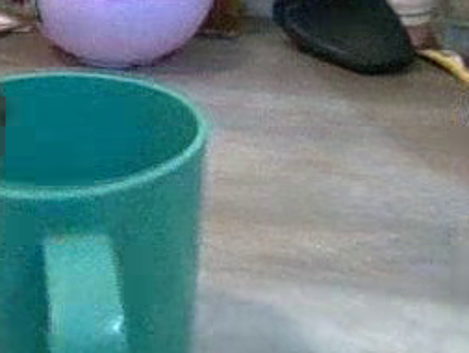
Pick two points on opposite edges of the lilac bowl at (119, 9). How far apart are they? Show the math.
True size ≈ 11.3 cm
Edges: (38, 9), (208, 9)
Size in pixels = 208 − 38 = 170 px
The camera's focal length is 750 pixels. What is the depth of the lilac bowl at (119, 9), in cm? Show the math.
Distance from the camera = focal length × true size ÷ size in pixels = 750 × 11.3 ÷ 170 = 49.9 cm
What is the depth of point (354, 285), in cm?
28.8
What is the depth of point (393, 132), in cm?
42.9
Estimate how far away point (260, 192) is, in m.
0.356
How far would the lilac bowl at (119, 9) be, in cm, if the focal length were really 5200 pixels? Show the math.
Distance from the camera = focal length × true size ÷ size in pixels = 5200 × 11.3 ÷ 170 = 345.6 cm
